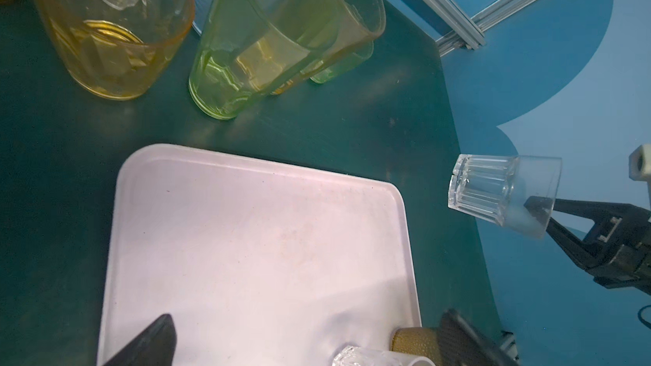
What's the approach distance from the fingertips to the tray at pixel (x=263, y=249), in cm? 14.1 centimeters
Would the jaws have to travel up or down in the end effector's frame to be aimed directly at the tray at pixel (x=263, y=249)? down
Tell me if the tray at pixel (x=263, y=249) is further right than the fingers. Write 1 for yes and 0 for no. 0
